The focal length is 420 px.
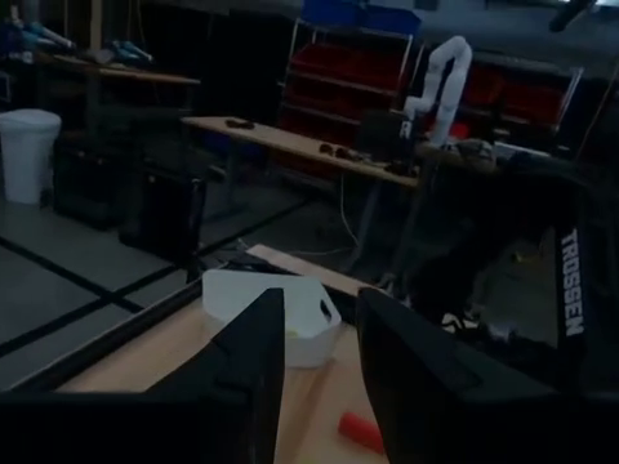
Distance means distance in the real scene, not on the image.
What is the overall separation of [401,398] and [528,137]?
119.14 inches

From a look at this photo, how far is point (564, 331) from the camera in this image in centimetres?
36.7

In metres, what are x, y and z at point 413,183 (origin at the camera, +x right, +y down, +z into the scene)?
(0.635, -0.299, 2.629)

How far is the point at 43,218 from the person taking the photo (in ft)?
8.769

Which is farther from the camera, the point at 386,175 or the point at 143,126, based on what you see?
the point at 143,126

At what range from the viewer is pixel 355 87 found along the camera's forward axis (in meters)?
3.552

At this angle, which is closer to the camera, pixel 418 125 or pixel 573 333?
pixel 573 333

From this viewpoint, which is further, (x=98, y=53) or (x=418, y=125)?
(x=98, y=53)

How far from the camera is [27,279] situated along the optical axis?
2031mm

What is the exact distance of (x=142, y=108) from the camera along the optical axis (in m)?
3.401

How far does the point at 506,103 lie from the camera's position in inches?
148.45

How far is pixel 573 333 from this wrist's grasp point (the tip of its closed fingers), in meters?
0.334

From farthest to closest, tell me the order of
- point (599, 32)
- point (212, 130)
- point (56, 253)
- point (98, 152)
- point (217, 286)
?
point (599, 32) → point (212, 130) → point (98, 152) → point (56, 253) → point (217, 286)

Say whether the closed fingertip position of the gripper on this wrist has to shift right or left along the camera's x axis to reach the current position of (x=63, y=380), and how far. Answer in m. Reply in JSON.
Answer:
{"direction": "left", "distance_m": 0.295}

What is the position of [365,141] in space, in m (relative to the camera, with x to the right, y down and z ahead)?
(0.394, -0.650, 3.022)

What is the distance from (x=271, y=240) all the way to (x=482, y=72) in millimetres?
2431

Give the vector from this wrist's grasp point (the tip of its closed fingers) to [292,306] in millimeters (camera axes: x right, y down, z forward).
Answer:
(-32, 99, 560)

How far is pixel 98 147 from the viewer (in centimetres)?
264.8

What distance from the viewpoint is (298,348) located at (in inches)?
23.04

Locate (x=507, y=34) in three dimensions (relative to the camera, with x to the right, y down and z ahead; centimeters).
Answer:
(190.5, -191.5, 415.1)

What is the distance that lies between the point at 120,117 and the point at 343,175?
184.5cm

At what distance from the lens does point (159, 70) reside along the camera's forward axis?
139.85 inches

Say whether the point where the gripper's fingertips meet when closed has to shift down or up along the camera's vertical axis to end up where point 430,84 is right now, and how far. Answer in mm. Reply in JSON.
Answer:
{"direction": "up", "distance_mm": 868}

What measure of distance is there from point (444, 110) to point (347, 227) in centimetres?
122.8

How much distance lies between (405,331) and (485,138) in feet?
9.502

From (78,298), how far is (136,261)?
1.644 feet

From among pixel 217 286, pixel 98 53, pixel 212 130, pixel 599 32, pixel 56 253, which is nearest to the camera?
pixel 217 286
